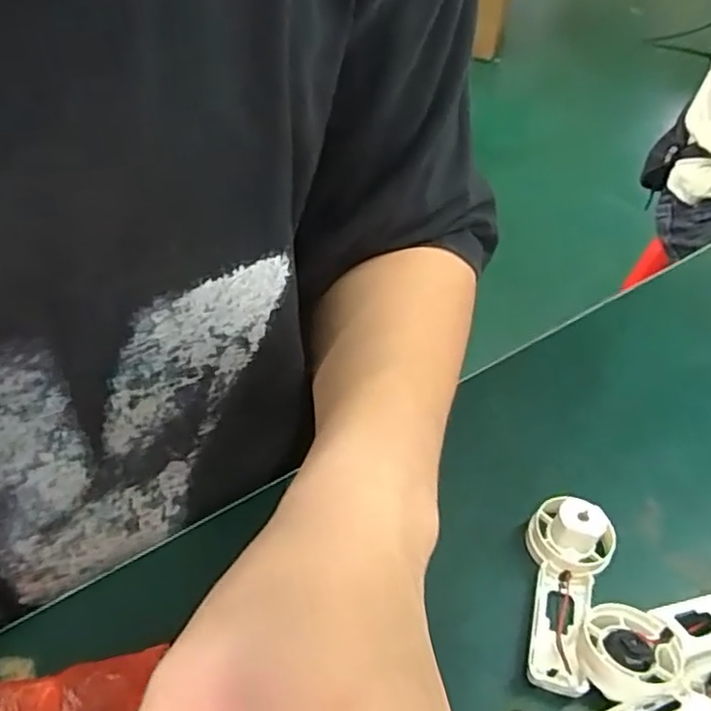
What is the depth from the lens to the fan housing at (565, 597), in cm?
29.7
